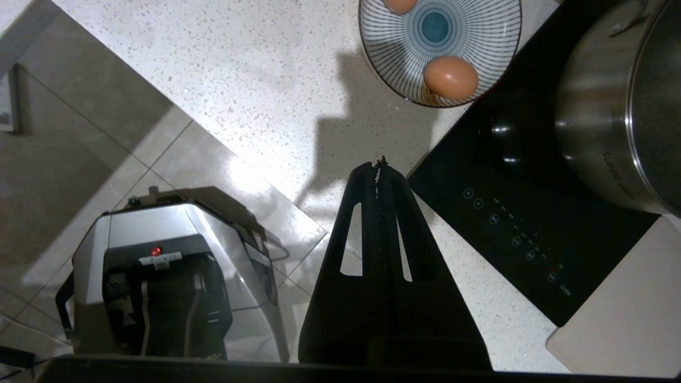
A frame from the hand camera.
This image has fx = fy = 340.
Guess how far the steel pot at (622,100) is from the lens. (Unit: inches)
Approximately 12.2 in

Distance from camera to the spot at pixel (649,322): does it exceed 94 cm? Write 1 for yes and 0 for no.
0

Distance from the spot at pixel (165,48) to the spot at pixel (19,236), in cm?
Approximately 117.1 cm

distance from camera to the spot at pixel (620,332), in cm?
Approximately 47.6 cm

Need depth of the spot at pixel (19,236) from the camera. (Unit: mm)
Approximately 1087 mm

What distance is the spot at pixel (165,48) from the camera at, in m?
Approximately 0.343 m

